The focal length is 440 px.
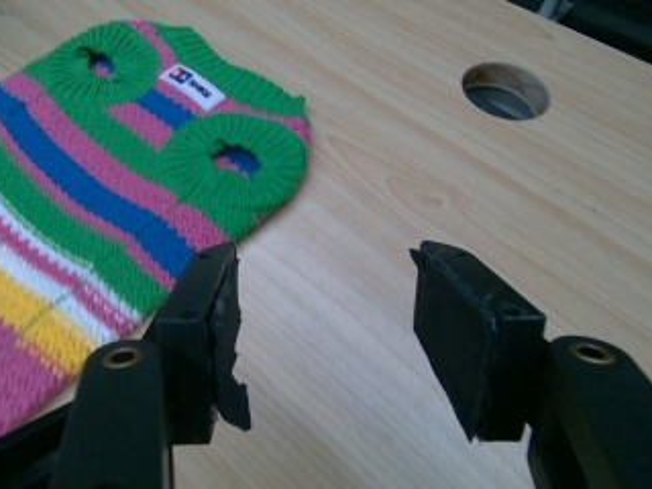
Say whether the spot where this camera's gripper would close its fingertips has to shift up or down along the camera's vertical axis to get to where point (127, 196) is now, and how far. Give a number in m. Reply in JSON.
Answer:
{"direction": "up", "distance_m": 0.028}

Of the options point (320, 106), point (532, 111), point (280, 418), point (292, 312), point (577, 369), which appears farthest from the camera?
point (532, 111)

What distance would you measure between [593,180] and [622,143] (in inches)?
1.34

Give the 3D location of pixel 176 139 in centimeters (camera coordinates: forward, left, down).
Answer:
(21.5, 7.5, -5.2)

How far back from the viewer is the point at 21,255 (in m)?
0.176

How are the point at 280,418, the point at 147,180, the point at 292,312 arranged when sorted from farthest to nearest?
1. the point at 147,180
2. the point at 292,312
3. the point at 280,418

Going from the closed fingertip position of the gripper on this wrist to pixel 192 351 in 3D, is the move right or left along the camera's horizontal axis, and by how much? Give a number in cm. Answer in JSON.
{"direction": "left", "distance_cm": 2.1}

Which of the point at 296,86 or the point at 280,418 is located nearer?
the point at 280,418

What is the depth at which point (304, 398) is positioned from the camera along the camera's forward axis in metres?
0.162

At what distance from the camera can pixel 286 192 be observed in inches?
8.05

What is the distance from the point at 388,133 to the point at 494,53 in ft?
0.321

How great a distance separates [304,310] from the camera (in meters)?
0.180

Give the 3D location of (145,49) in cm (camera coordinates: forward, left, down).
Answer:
(24.6, 10.4, -11.2)

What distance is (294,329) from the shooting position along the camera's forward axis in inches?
6.92

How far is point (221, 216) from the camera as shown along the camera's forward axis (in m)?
0.196

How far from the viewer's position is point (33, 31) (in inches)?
10.02

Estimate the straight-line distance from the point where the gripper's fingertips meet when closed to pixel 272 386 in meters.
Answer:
0.071

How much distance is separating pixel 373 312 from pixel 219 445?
7.7 centimetres

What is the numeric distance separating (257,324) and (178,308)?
0.105m

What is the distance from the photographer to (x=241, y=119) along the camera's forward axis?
0.224 meters

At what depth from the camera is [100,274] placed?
0.176 meters

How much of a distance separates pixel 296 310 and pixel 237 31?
18.7 cm

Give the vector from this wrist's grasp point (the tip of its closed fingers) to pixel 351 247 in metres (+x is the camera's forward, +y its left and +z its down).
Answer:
(0.085, -0.011, -0.005)

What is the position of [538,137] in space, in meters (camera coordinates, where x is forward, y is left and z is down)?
(0.243, -0.112, -0.057)

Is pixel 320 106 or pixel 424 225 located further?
pixel 320 106

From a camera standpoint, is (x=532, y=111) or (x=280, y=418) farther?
(x=532, y=111)

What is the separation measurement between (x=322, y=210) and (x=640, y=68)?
0.718ft
